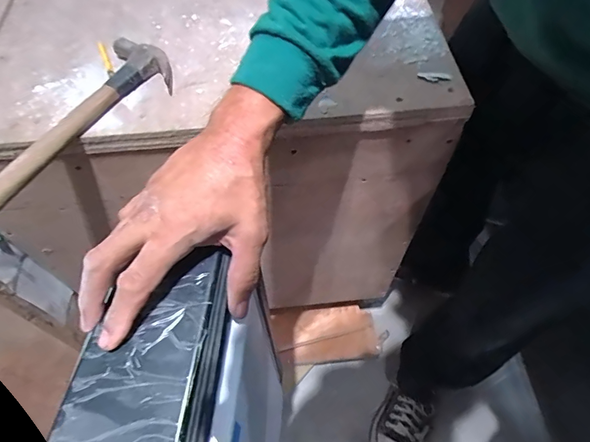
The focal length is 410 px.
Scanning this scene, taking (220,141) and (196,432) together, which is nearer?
(196,432)

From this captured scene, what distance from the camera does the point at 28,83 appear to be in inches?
19.87

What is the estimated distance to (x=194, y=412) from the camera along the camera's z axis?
0.883ft

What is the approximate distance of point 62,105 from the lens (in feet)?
1.598

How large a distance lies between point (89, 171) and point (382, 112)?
371mm

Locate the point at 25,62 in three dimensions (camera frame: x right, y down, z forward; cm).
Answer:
(-35.0, -20.6, 52.7)

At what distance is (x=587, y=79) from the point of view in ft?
1.192

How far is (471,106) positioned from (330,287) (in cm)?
51.8

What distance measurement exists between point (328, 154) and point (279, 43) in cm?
22.6

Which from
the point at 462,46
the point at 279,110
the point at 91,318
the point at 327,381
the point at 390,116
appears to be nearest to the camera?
the point at 91,318

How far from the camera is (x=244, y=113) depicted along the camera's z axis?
0.314 metres

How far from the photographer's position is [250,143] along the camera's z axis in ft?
1.033

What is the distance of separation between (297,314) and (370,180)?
22.16 inches

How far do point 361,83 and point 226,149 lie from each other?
10.49 inches

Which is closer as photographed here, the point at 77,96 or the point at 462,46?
the point at 77,96

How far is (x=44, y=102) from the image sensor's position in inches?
19.07

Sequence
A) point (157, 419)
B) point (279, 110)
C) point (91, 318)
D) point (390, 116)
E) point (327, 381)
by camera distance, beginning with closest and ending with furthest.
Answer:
1. point (157, 419)
2. point (91, 318)
3. point (279, 110)
4. point (390, 116)
5. point (327, 381)

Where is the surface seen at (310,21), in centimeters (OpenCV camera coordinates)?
(1.2, -15.4, 31.2)

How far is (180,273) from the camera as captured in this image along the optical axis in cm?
30.9

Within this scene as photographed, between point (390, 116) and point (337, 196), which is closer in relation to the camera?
point (390, 116)

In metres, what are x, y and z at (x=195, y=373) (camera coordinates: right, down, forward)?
(-0.068, 0.105, 0.277)

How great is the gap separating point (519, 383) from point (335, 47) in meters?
1.021

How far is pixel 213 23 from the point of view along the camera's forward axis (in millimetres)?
559
